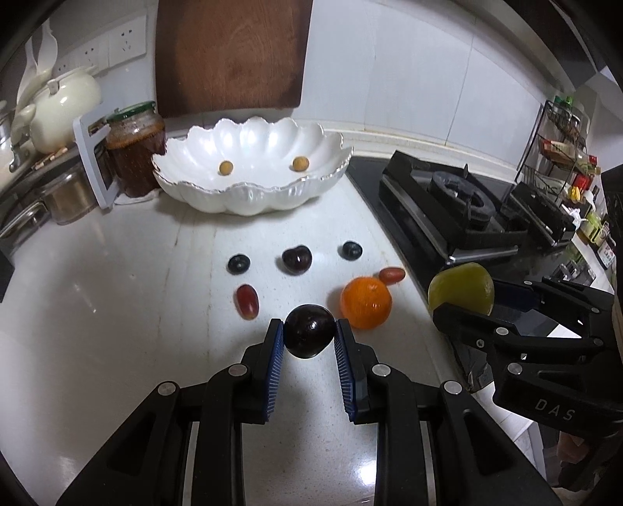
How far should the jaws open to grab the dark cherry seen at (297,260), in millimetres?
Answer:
28mm.
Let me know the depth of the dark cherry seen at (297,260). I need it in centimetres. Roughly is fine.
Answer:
22cm.
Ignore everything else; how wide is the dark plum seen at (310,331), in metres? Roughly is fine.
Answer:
0.03m.
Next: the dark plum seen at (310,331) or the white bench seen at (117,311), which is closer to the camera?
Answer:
The dark plum.
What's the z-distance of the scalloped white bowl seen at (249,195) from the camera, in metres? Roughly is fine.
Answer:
0.22m.
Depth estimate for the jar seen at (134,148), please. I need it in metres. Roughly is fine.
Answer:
0.24m.
